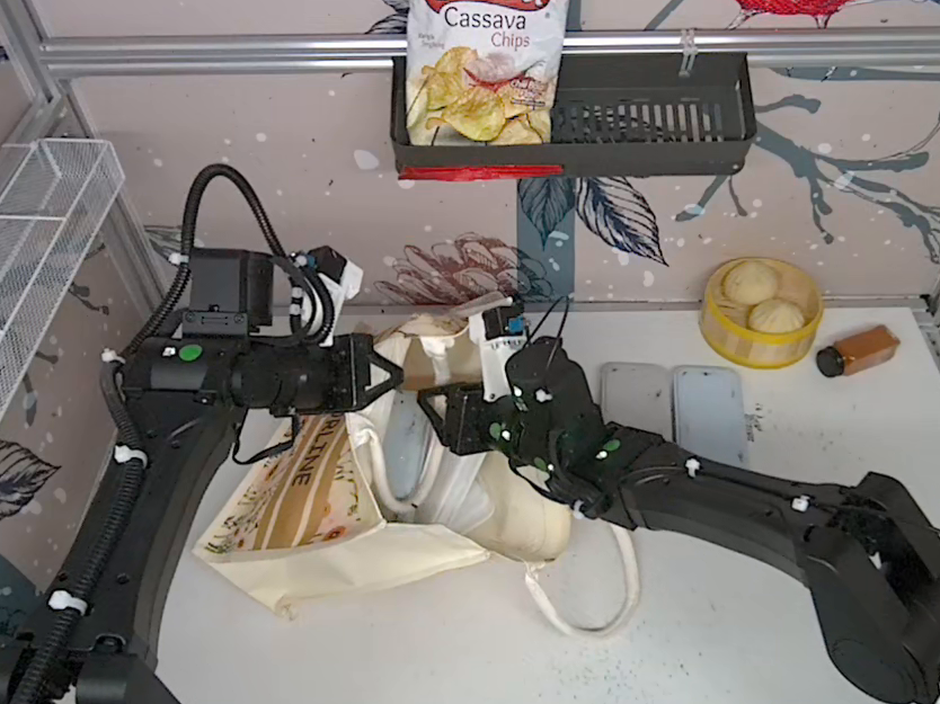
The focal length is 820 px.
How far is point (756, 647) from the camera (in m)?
0.895
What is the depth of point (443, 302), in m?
1.265
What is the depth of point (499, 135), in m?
0.890
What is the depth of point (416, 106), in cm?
90.6
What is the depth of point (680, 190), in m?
1.143
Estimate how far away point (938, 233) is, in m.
1.189
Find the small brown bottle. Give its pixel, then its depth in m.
(876, 347), 1.143 m
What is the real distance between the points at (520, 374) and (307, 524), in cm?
26.8
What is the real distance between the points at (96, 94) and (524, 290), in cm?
62.5
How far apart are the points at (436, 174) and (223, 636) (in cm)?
57.3
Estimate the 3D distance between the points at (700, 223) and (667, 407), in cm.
28.7
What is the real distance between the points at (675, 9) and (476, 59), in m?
0.257
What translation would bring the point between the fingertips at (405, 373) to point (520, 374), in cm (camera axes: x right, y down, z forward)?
11.1, 0.1, -8.1
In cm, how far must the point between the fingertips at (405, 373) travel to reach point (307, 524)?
17.7
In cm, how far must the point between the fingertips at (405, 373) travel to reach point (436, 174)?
27.4
